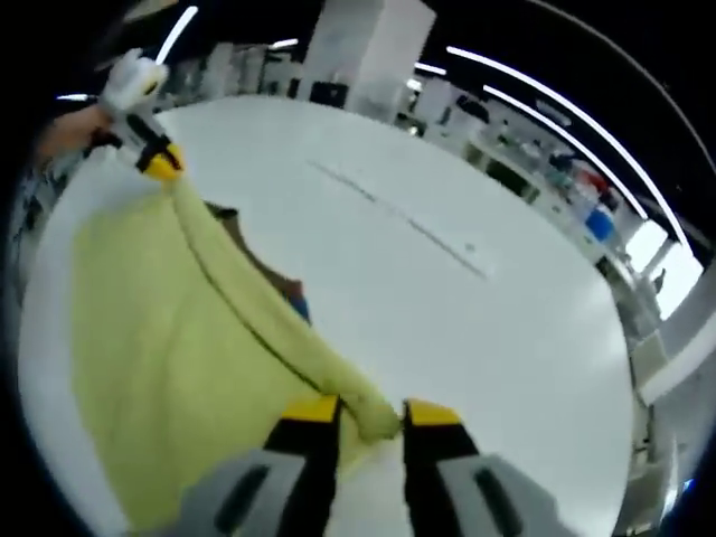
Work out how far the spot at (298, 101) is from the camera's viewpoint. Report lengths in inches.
~36.7 inches
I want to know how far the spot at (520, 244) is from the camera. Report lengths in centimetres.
~36.3 centimetres
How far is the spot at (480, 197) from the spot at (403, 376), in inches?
~18.6 inches
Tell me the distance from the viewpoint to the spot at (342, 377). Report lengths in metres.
~0.116 metres
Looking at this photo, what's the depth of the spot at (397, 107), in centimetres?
~186.0 centimetres
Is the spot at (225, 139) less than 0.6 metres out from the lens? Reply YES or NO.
YES
